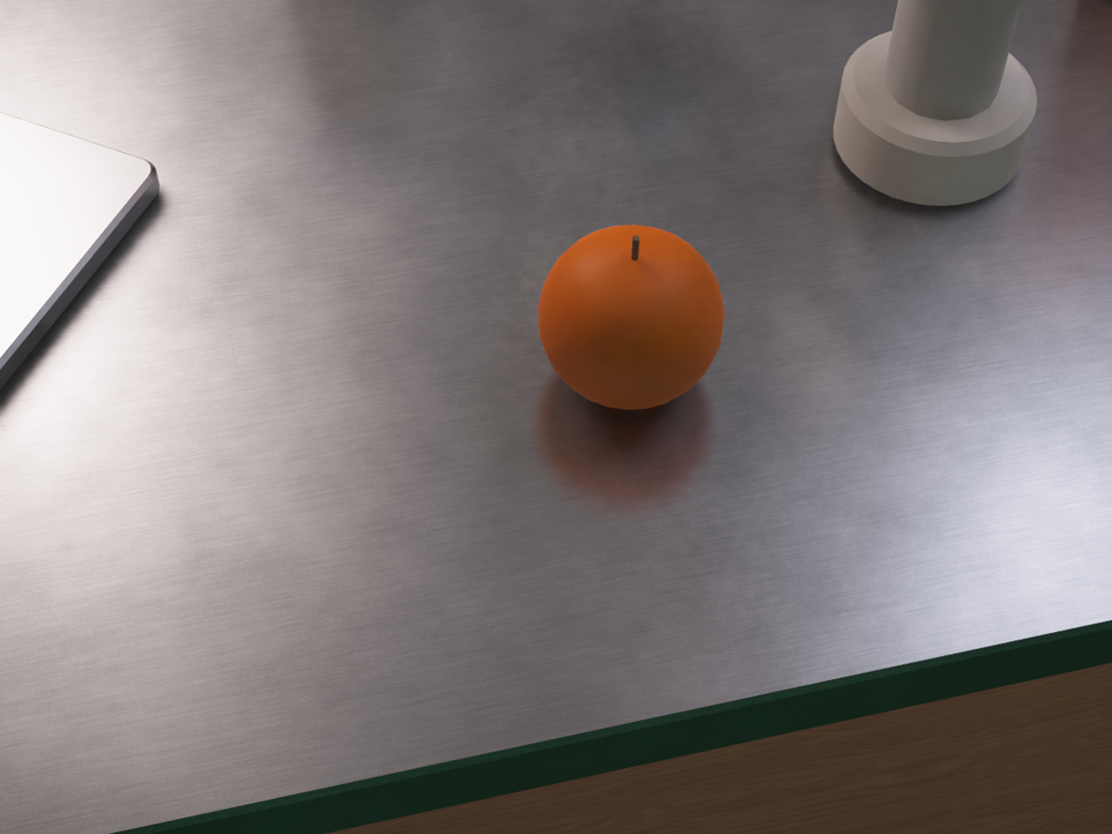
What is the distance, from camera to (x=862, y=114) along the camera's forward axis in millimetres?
720

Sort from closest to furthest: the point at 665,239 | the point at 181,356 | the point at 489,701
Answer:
1. the point at 489,701
2. the point at 665,239
3. the point at 181,356

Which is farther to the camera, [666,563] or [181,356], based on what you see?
[181,356]

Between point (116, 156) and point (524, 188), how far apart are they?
6.52 inches

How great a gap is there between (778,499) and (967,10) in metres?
0.198

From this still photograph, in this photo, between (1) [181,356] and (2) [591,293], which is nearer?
(2) [591,293]

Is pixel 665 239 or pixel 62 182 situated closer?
pixel 665 239

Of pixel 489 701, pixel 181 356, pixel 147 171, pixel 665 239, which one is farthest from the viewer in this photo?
pixel 147 171

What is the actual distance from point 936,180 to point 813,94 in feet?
0.274

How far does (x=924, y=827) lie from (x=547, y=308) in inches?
37.76

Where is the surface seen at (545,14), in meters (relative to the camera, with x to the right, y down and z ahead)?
(-0.005, -0.180, 0.807)

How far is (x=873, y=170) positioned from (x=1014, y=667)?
0.713 ft

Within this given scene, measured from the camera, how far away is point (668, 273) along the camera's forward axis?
628 mm

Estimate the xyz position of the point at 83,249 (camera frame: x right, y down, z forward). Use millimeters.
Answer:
(-183, -65, 699)

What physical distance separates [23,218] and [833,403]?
1.059ft

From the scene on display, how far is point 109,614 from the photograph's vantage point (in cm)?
61.1

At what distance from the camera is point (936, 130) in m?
0.712

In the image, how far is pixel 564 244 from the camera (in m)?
0.720

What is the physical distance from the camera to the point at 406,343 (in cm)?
68.7

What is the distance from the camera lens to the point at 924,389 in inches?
26.59

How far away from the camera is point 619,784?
149.1 cm

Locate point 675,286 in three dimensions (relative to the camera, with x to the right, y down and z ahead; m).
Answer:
(0.041, -0.045, 0.627)

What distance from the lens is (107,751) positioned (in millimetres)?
579
